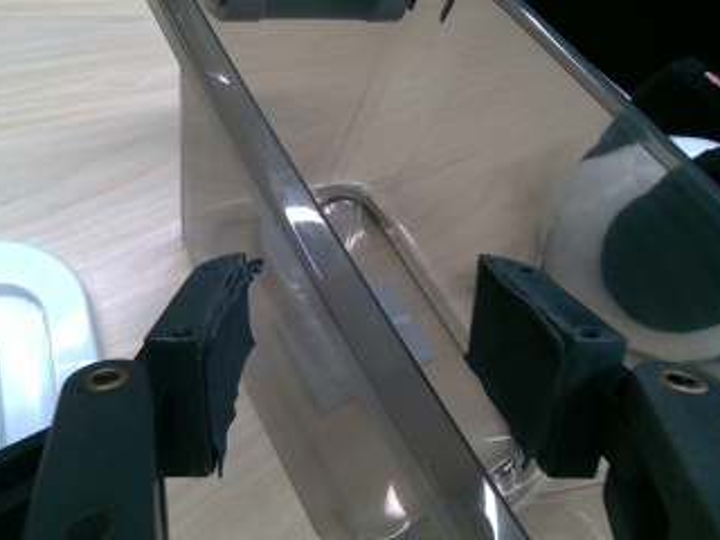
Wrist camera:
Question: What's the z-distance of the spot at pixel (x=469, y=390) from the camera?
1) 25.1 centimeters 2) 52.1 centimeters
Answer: 1) 25.1 centimeters

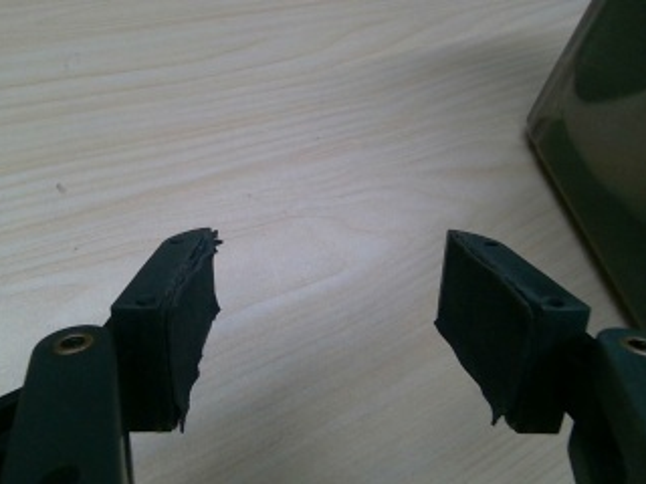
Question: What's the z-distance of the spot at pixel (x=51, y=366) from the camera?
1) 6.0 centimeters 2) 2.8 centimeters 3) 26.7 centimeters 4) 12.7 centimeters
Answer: 1) 6.0 centimeters

